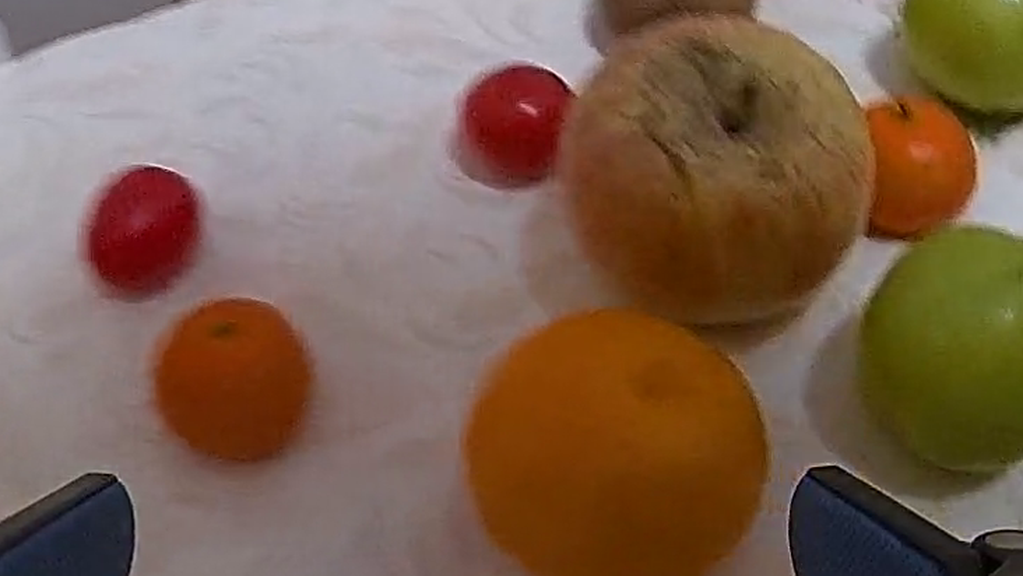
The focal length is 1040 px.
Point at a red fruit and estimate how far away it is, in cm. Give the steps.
Location: (140, 239)
Edges: (131, 293), (156, 167)
Span in pixels = √((156 - 131)² + (293 - 167)²) = 128 px
Physical span ≈ 3.4 cm
Depth = focal length × physical span / span in pixels = 1040 × 3.4 / 128 = 27.6 cm
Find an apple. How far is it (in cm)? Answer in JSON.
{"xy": [978, 340], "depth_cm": 18.6}
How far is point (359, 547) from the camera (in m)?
0.214
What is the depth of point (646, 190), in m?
0.211
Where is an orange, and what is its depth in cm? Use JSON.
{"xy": [614, 441], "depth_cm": 17.8}
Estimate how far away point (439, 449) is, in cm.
23.0
